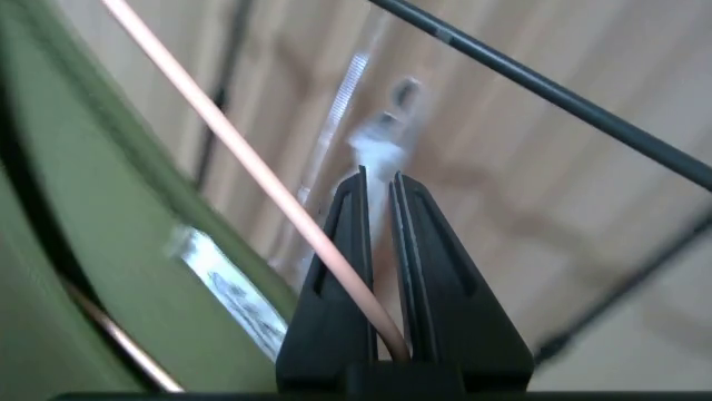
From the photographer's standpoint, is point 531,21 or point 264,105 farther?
point 264,105

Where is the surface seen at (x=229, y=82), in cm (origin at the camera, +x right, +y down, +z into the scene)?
(-28.1, -26.6, 81.5)

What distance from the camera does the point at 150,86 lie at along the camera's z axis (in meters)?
0.914

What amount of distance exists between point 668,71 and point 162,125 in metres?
1.068

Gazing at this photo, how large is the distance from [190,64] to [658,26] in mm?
875

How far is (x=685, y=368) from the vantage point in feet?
2.399

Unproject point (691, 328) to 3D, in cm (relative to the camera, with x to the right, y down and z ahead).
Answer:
(65.3, 24.6, 69.1)

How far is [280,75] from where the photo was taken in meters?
0.751

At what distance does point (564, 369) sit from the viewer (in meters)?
0.842

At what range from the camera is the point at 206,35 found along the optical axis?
780 millimetres

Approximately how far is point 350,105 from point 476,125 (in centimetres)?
25.0

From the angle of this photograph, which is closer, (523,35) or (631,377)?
(523,35)

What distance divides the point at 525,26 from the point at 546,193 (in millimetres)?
297

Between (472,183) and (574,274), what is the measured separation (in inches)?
11.11

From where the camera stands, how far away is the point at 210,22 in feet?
2.505

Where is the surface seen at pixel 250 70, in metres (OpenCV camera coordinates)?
(-0.220, -0.278, 0.770)

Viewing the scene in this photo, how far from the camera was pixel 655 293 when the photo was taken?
2.247 feet

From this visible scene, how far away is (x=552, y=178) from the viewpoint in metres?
0.659

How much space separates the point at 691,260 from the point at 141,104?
1.260 m

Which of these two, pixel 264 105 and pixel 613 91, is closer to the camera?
pixel 613 91

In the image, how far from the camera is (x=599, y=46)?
0.542 meters
